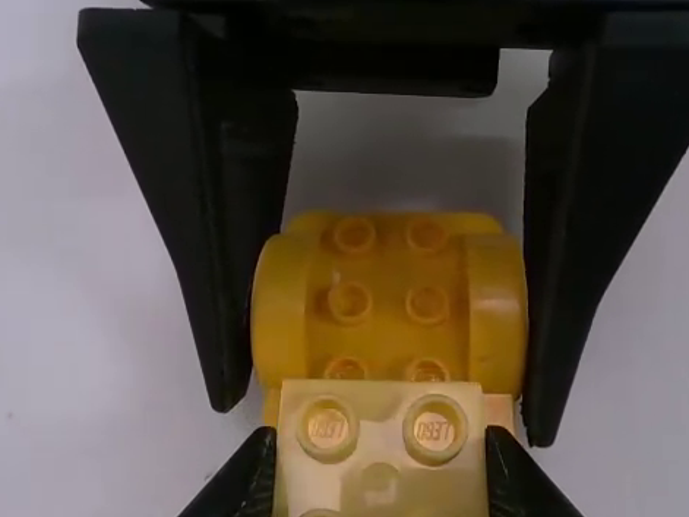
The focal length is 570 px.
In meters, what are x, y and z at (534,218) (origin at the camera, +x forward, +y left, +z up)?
(0.107, -0.036, 0.007)

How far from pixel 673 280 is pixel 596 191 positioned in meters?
0.072

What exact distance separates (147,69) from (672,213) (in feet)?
0.434

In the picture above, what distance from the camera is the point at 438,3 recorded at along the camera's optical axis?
80mm

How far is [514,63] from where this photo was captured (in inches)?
6.75

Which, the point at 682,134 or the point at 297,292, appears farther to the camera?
the point at 297,292

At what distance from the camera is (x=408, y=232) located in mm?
115

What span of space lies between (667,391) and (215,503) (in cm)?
11.0

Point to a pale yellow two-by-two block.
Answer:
(379, 491)

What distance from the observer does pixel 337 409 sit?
90mm

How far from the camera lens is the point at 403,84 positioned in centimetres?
12.8

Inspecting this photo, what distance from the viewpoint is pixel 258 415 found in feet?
0.451

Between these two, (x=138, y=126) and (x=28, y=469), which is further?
(x=28, y=469)

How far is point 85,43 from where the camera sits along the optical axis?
0.089 meters

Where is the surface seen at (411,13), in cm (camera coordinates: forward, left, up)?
(8.5, -1.0, 3.7)

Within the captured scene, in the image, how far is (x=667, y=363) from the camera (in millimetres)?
132
